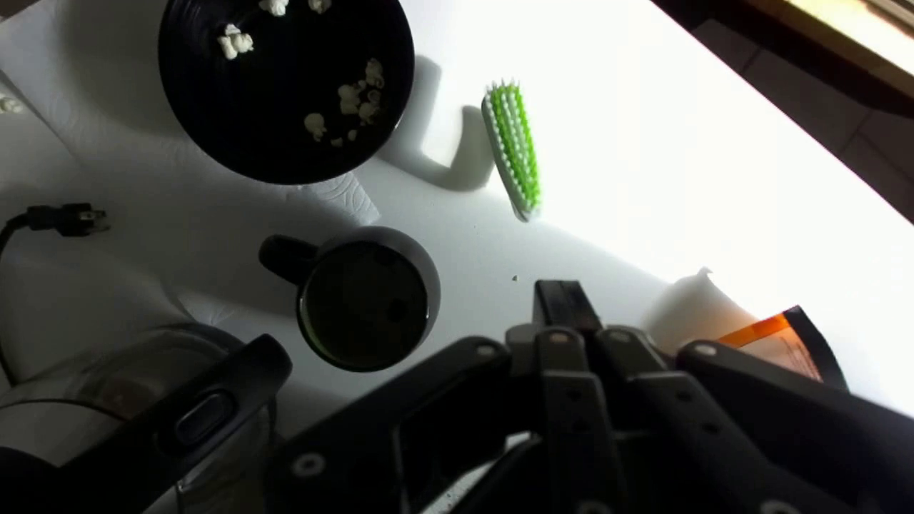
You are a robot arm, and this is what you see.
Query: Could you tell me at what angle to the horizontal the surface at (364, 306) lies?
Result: 2°
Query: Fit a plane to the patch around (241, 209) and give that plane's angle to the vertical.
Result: 89°
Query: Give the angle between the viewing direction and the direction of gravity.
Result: 6°
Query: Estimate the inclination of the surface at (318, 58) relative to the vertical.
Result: 89°
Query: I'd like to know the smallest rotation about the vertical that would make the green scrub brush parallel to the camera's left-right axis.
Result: 76°
